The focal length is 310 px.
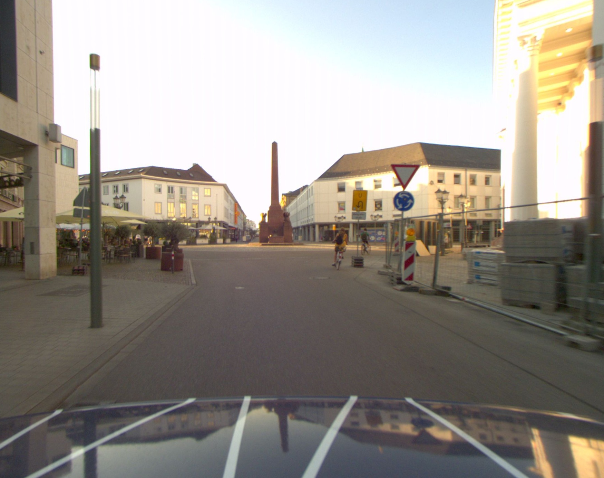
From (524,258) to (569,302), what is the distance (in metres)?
0.97

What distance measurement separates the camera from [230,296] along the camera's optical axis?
325 inches

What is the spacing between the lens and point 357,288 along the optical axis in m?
9.20

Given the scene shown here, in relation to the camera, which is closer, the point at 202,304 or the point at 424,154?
the point at 202,304

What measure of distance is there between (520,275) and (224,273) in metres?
9.59

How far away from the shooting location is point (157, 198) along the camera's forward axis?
49.9 meters

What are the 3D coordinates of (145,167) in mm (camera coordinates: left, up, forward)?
(28482, 12864, 52708)

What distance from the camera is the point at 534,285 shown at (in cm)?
684

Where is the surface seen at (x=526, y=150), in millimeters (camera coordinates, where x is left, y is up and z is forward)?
(-11919, 4849, 19604)

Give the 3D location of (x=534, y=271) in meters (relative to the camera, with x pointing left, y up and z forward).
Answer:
(-4.31, -0.61, 6.87)

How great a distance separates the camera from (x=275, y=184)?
115 ft

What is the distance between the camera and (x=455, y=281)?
1135cm

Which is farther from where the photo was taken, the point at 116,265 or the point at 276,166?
the point at 276,166

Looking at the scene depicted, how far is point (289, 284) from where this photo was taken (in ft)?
32.3

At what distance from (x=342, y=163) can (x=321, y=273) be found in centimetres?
5327

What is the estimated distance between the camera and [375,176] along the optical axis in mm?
56791

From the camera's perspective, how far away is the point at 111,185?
49.2 metres

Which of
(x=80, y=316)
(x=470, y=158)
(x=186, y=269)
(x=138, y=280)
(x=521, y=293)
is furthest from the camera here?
(x=470, y=158)

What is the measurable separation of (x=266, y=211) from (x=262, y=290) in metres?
26.6

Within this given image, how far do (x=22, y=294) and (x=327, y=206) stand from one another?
5454cm

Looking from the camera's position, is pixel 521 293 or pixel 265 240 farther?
pixel 265 240

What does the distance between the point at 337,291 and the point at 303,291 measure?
0.89m

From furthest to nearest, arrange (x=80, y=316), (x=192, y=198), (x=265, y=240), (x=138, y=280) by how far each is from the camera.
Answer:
1. (x=192, y=198)
2. (x=265, y=240)
3. (x=138, y=280)
4. (x=80, y=316)
